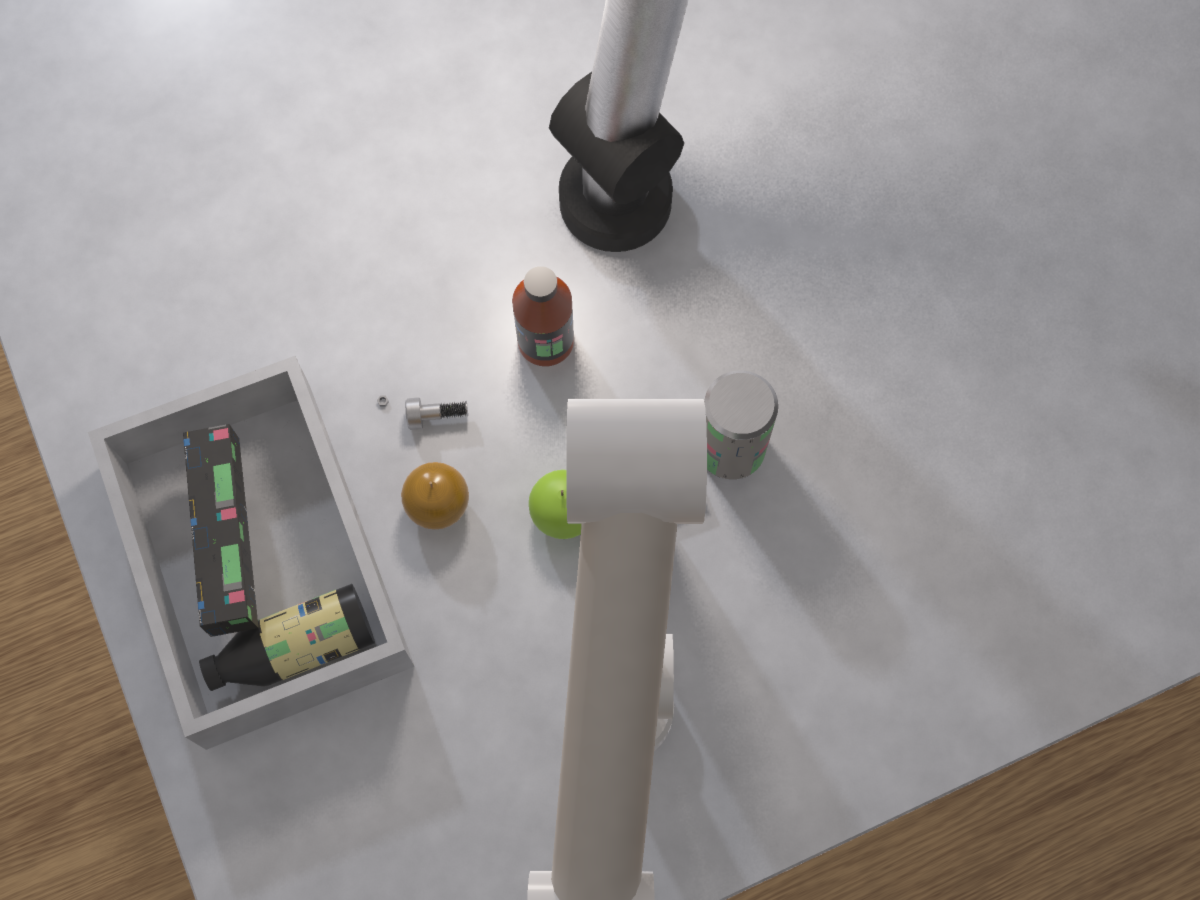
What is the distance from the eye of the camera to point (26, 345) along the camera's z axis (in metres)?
1.524

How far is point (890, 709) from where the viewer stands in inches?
55.25

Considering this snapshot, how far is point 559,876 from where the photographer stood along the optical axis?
2.949 ft

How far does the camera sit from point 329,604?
137.7cm

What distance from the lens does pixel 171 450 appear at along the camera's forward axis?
4.870 feet

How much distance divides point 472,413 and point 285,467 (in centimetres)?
18.6

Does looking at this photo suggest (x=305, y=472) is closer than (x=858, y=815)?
No

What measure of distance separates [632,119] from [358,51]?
0.406 meters

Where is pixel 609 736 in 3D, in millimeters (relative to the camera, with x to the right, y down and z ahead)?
(5, 160, 863)

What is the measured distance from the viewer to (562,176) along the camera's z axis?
1547 mm

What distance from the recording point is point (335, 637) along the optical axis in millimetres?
1371

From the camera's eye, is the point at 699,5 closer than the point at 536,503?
No

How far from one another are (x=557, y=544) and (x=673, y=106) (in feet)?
1.600

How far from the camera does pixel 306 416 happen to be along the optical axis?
1419 mm

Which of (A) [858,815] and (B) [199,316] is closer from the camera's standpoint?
(A) [858,815]

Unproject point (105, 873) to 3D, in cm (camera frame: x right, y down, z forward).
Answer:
(-68.5, 58.7, 214.1)

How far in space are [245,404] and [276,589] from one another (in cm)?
17.8
